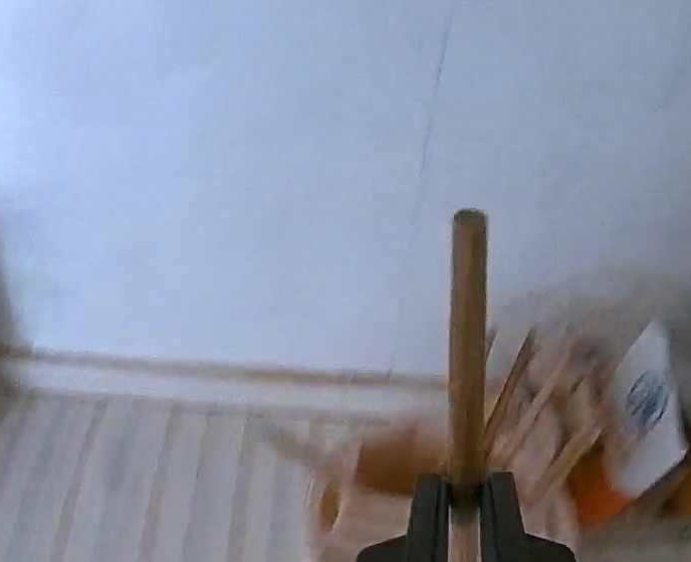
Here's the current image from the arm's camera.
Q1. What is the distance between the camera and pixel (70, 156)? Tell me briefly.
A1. Maybe 16.9 in.

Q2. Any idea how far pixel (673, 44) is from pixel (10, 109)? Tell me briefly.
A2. It's about 18.6 in.

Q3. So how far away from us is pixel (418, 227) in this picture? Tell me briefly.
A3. It's roughly 18.1 in from the lens.

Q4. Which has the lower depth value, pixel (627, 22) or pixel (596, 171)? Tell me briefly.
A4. Pixel (627, 22), it seems.

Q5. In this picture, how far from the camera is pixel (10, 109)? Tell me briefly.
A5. The depth is 15.9 in.

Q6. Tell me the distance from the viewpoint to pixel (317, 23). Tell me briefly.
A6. 14.5 in or so.

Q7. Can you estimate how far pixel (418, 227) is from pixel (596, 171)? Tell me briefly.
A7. My estimate is 5.5 in.

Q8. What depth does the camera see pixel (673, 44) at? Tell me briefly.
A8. Approximately 13.8 in.

